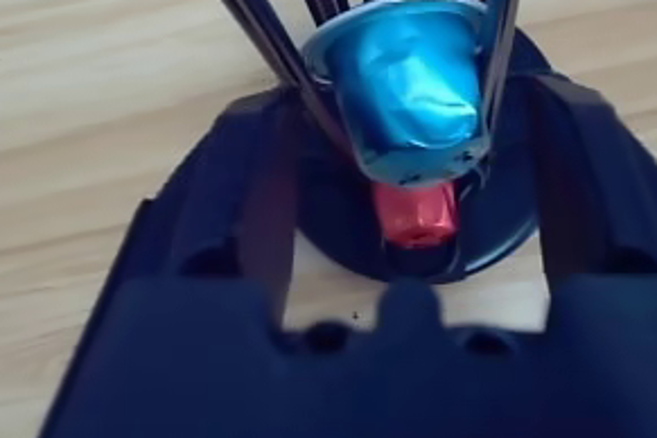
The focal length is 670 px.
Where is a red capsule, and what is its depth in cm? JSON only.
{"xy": [412, 211], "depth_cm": 20.4}
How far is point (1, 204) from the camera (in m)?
0.25
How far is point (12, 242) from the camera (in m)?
0.25
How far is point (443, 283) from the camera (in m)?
0.23
